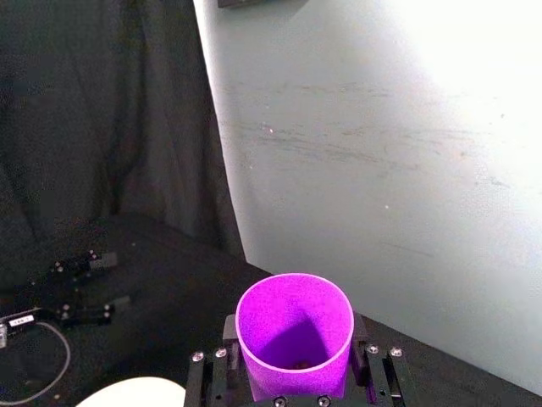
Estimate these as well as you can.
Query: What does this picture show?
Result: A black robotic gripper holds a bright purple cup above a black cloth surface, with a pale wall and a dark curtain behind it.
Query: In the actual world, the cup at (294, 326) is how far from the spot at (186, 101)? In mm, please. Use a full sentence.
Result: Measured point to point, the cup at (294, 326) and the spot at (186, 101) are 835 millimetres apart.
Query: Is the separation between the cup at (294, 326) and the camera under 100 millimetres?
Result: no
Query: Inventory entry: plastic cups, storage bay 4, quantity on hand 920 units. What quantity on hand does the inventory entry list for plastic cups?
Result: The entry lists 920 units on hand.
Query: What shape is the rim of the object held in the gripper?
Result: Round
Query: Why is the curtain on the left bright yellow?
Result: The curtain on the left is not yellow; it is black.
